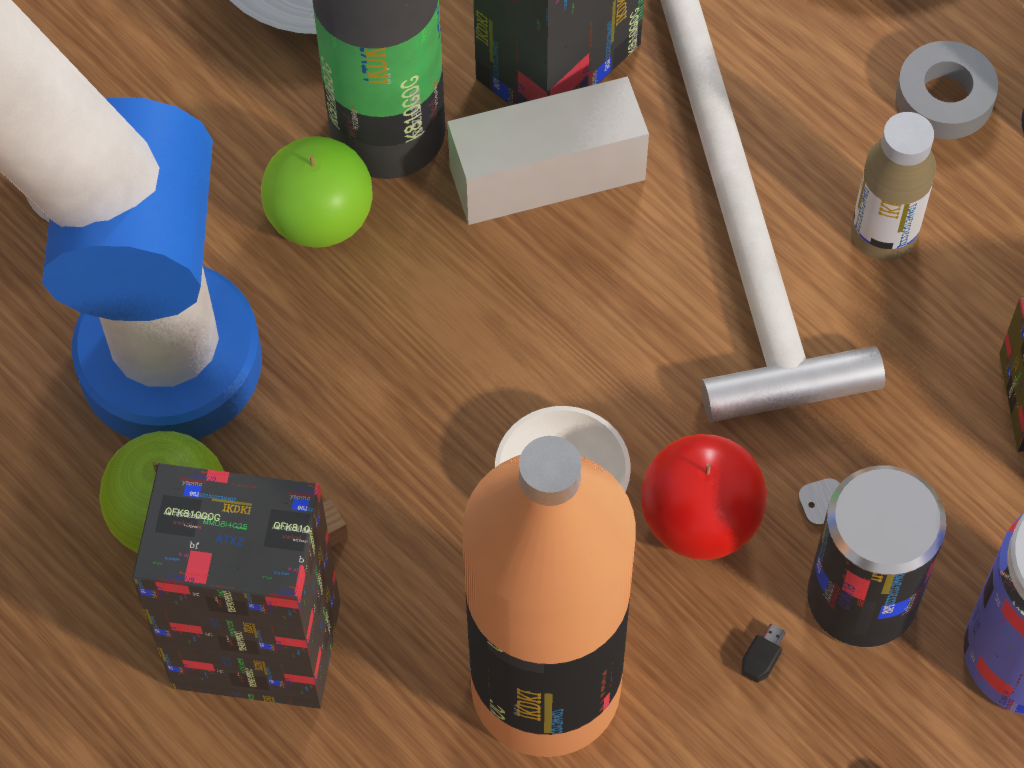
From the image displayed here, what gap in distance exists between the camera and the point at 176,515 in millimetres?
1362

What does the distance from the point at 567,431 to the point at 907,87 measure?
1.088ft

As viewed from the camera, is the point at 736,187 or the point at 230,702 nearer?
the point at 230,702

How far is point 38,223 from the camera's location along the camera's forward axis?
1643 millimetres

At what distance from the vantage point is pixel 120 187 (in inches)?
53.71

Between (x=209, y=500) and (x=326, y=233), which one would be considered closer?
(x=209, y=500)

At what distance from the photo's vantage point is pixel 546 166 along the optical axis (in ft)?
5.261

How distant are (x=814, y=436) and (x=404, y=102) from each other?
32.7 centimetres

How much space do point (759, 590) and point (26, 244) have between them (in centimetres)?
51.8

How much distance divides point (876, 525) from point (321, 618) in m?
0.316

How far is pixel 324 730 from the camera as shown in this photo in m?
1.489

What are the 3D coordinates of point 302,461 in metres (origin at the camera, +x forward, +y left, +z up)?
(1.566, 0.129, -0.048)

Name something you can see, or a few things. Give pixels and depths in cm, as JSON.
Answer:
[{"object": "plug", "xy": [763, 654], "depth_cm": 149.5}, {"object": "box", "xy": [239, 584], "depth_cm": 134.4}]

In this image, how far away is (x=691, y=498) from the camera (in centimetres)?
148.2

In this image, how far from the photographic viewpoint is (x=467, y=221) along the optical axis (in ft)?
5.382

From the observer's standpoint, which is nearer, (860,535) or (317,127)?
(860,535)

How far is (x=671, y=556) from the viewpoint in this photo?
1.537 m

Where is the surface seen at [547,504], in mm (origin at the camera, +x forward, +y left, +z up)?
(1228, -17, -58)
